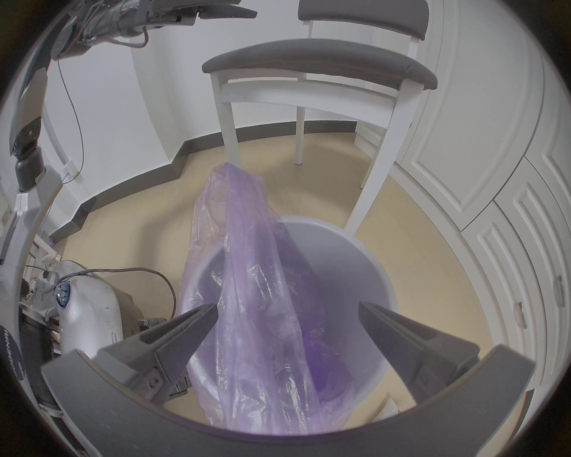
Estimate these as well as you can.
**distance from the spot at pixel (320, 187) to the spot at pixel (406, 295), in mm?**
around 488 mm

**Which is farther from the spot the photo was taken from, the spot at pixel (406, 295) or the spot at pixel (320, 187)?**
the spot at pixel (320, 187)

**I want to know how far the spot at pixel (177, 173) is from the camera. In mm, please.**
around 663 mm

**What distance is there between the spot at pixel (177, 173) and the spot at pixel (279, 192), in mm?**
around 558 mm

